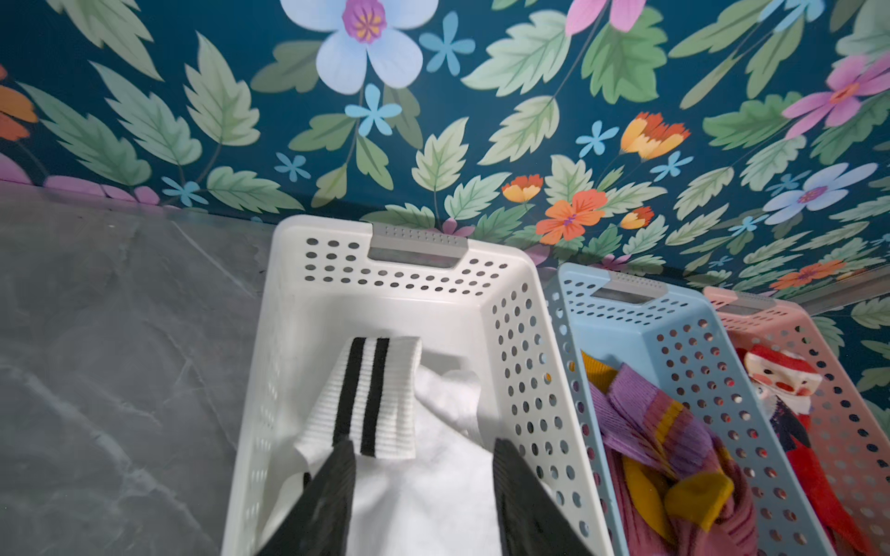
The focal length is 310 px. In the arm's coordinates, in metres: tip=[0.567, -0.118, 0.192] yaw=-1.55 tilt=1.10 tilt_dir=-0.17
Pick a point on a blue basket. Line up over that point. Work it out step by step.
Blue basket: pixel (622, 317)
Where the gripper would land: (349, 483)
Gap right in the image ≈ 0.292 m
Gap up in the image ≈ 0.159 m
Image right, in the arm's axes = (cos(yaw), sin(yaw)) = (cos(-1.55), sin(-1.55)) = (0.021, -1.000)
Image up, in the arm's axes = (-sin(yaw), cos(yaw)) = (1.000, 0.021)
Move = gap right * image right + gap up * image up = 0.292 * (0.021, -1.000) + 0.159 * (1.000, 0.021) = (0.165, -0.289) m
New position = tip + move = (0.567, -0.118) + (0.165, -0.289) = (0.732, -0.407) m
Length of the move = sqrt(0.165^2 + (-0.289)^2) = 0.333 m
Lined up before moving (within 0.02 m)? 0.333 >= 0.02, so no
